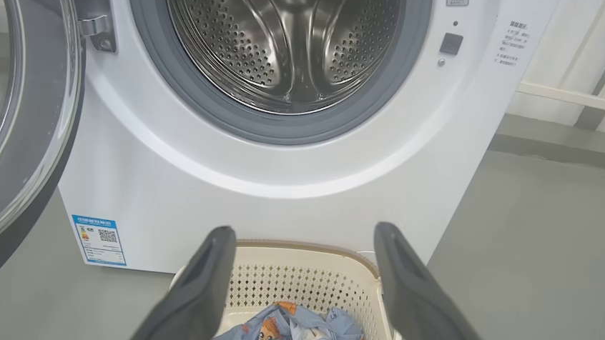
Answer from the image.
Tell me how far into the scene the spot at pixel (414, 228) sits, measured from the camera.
Around 53.3 cm
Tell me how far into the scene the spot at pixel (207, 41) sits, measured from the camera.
Around 43.1 cm
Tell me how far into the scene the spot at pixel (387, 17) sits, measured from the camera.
Around 39.1 cm
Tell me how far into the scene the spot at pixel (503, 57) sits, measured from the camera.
Around 39.1 cm
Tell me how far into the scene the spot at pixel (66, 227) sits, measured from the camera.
Around 66.5 cm
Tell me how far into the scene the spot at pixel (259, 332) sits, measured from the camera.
Around 49.0 cm
